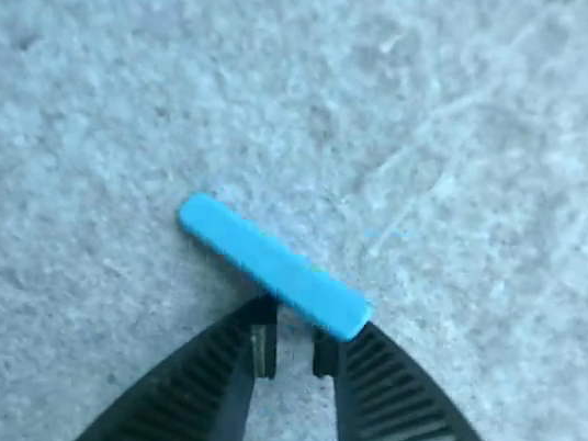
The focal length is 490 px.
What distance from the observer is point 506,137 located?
0.104m

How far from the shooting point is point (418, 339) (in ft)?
0.398

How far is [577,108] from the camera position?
0.334 ft

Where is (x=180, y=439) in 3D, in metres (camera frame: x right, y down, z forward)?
(-0.018, 0.036, 0.081)

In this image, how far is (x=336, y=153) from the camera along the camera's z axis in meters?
0.107

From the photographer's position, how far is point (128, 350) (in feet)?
0.412

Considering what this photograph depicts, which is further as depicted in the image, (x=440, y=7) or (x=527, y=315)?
(x=527, y=315)

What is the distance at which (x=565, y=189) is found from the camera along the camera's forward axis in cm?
10.8

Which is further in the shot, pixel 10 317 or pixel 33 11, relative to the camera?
pixel 10 317

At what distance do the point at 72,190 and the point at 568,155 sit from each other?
109 millimetres

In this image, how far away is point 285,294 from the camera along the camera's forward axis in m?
0.101

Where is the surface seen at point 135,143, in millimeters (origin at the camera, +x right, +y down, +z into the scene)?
(-34, -17, 107)

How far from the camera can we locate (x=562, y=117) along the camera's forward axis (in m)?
0.103

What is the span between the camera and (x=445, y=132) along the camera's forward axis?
104mm

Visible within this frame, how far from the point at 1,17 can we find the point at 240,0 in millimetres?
48

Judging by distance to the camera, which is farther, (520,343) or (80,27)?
(520,343)

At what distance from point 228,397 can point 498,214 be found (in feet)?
0.228

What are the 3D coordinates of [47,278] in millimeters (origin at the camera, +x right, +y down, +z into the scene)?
(-58, 14, 119)

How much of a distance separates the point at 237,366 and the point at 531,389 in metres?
0.077

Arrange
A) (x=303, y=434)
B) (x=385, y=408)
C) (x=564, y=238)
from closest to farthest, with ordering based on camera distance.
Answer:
(x=385, y=408)
(x=564, y=238)
(x=303, y=434)

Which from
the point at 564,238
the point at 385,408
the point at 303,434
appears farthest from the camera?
the point at 303,434

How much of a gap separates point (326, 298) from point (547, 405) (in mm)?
73

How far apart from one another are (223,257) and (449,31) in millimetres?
69
